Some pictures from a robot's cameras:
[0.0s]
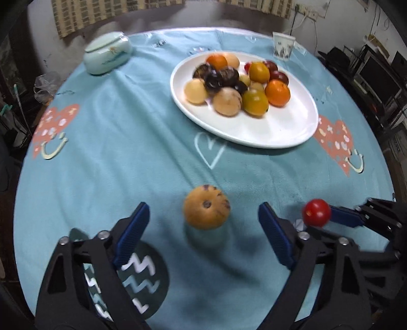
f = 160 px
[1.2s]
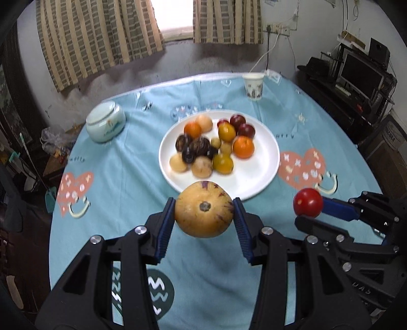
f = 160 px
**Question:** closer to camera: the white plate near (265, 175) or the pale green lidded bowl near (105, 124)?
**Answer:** the white plate

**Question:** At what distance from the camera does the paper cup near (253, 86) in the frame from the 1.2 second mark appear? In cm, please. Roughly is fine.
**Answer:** 44 cm

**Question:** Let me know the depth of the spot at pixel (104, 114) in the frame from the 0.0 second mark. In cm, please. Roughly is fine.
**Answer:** 22 cm

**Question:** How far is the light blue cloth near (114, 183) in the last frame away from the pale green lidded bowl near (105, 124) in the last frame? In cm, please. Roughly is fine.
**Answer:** 18 cm

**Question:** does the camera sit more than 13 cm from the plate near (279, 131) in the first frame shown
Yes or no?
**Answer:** yes

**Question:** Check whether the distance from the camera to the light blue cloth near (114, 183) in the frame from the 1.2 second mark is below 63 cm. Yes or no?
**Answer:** yes

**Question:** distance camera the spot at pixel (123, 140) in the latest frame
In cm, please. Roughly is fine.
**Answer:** 40 cm

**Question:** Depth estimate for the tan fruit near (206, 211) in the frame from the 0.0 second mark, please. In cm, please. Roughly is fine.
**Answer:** 13 cm

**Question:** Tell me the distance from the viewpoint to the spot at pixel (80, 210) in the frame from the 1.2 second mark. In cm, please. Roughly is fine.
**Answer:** 27 cm

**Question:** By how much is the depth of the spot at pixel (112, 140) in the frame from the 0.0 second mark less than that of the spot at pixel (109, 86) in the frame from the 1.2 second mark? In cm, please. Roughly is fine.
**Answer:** 71 cm

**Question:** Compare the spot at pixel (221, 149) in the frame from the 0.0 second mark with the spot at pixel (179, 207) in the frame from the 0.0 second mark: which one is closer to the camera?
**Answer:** the spot at pixel (179, 207) in the frame from the 0.0 second mark

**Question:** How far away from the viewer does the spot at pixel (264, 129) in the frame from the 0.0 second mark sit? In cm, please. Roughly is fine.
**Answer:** 21 cm

